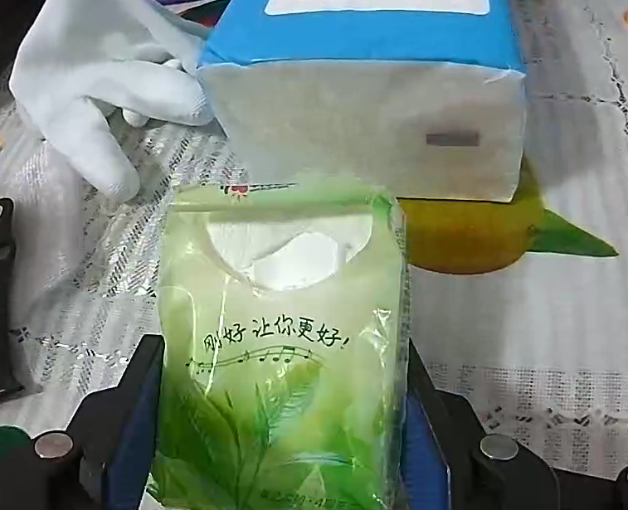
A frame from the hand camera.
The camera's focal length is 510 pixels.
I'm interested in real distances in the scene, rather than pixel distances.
Input: What's the length of the vector from point x=208, y=61 to point x=250, y=76?
Output: Approx. 1.3 cm
Input: What's the camera depth reading for point x=179, y=274?
Output: Approx. 10.8 cm
Input: Find which of point x=192, y=203 and point x=130, y=353 lies farther from the camera.
Output: Point x=130, y=353
Input: So how far away from us is point x=143, y=299 in this picture?
Output: Approx. 15.7 cm
